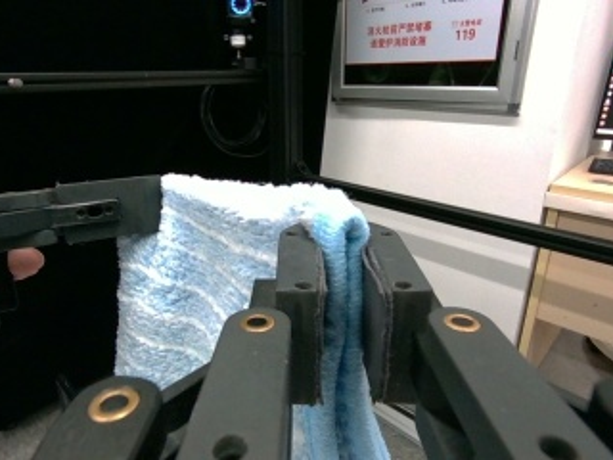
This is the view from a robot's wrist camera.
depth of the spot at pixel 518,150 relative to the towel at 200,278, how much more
95.7 cm.

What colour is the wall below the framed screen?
The wall is white.

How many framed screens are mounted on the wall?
Just one.

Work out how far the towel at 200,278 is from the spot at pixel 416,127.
124.4 cm.

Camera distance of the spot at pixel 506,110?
111.3 cm.

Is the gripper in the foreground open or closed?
It is closed on the cloth between its jaws.

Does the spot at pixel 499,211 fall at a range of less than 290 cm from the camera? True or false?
True.

